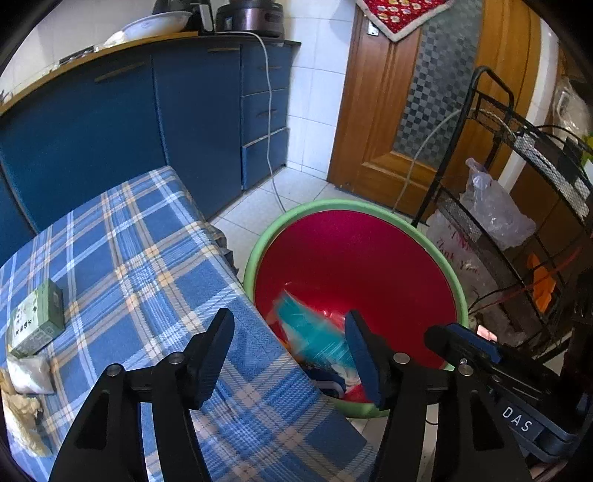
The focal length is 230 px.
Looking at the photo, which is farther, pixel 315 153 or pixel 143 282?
pixel 315 153

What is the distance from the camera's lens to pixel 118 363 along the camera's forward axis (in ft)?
0.398

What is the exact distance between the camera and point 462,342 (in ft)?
0.352

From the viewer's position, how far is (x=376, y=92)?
77.2 centimetres

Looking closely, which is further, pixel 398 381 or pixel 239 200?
pixel 239 200

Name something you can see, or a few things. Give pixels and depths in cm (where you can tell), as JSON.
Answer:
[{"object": "checked tablecloth", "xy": [141, 260], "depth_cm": 18.3}, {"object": "blurred medicine box", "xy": [311, 334]}, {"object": "red bin", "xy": [371, 208], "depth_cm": 28.1}, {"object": "green box", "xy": [35, 319]}]

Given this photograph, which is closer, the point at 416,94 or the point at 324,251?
the point at 324,251

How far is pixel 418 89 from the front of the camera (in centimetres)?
67.7

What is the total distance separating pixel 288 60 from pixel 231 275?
1.169 metres

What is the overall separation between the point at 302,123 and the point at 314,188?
377 mm

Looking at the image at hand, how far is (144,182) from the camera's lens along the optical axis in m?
0.266

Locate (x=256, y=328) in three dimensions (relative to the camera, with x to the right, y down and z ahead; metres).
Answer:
(-0.025, 0.053, 0.155)

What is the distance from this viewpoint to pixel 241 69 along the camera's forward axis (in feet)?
2.126

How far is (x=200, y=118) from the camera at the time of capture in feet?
2.117

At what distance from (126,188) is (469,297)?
0.690 meters

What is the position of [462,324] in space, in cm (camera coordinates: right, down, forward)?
(17.7, 7.3, 17.9)

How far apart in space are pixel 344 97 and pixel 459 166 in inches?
24.64

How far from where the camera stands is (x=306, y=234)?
11.34 inches
